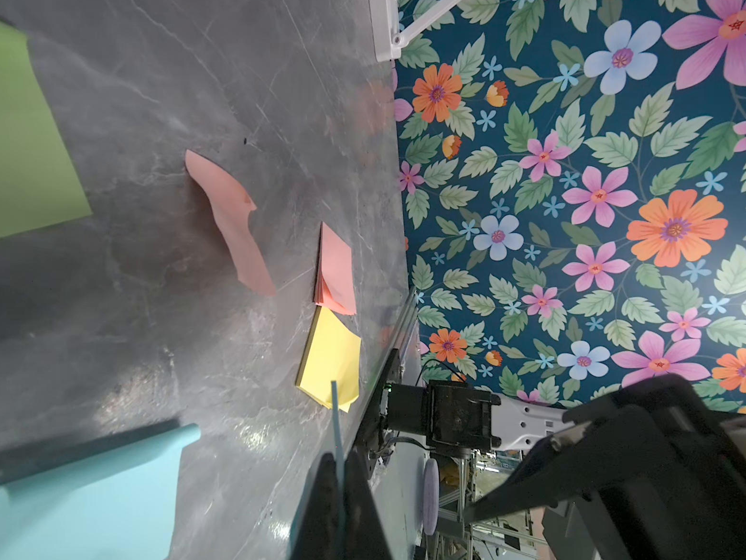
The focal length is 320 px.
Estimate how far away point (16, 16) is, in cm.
10.7
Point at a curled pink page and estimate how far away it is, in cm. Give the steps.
Location: (232, 205)
Edges: (208, 160), (272, 295)
Apparent size = sqrt((272 - 208)**2 + (295 - 160)**2) = 149 px
True size ~ 9.4 cm
Depth = focal length * true size / apparent size = 320 * 9.4 / 149 = 20.2 cm
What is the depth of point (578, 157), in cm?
56.5
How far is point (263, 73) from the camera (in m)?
0.228
